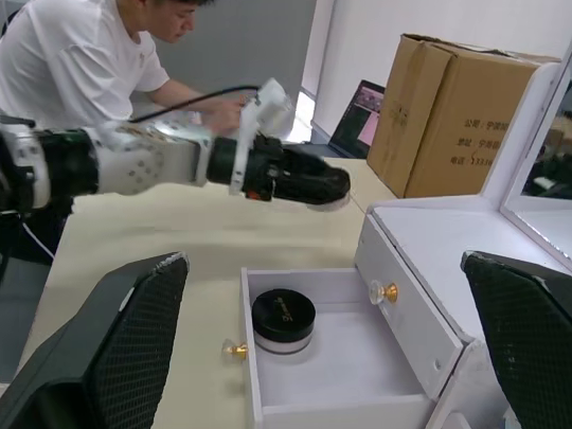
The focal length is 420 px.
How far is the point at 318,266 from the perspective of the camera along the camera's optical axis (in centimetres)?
46.7

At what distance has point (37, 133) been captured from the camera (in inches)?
12.55

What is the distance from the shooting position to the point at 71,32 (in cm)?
93.9

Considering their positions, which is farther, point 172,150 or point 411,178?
point 411,178

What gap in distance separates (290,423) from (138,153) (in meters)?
0.244

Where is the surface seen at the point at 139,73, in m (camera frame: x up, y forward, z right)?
(0.356, 1.067, -0.370)

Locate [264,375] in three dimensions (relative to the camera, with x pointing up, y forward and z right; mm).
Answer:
(-123, 314, -16)

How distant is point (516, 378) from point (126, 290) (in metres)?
0.076

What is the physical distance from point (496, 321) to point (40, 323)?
35.7cm

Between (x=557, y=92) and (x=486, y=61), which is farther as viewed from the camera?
(x=486, y=61)

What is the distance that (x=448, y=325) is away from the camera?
24.6 centimetres

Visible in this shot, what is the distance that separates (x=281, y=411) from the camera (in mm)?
242

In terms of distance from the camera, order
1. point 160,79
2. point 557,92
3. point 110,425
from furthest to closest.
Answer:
point 160,79
point 557,92
point 110,425

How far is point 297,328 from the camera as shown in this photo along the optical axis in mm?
322

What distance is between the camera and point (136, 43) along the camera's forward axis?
1048 millimetres

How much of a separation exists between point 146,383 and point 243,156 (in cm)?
32.8

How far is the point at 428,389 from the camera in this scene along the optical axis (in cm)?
25.7
